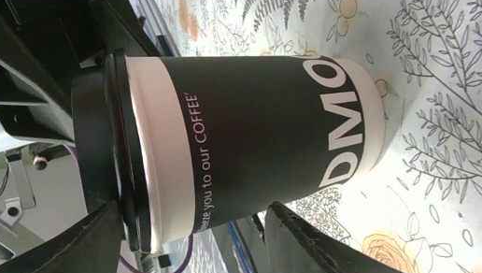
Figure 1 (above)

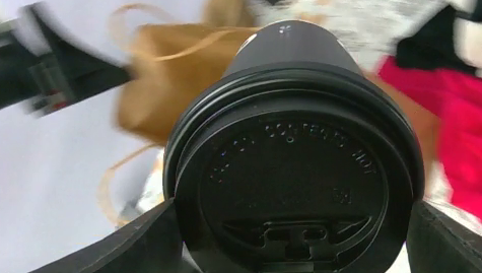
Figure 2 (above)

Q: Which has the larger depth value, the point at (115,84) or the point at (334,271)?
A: The point at (115,84), by depth.
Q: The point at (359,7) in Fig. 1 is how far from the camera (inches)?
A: It's about 7.6 inches away.
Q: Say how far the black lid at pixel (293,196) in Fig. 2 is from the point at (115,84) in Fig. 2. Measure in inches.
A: 15.8 inches or so.
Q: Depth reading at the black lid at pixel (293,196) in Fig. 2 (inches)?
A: Around 5.4 inches.
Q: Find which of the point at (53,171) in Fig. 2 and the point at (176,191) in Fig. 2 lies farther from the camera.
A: The more distant is the point at (53,171) in Fig. 2.
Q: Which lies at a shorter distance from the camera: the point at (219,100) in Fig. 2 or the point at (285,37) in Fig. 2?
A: The point at (219,100) in Fig. 2, I think.
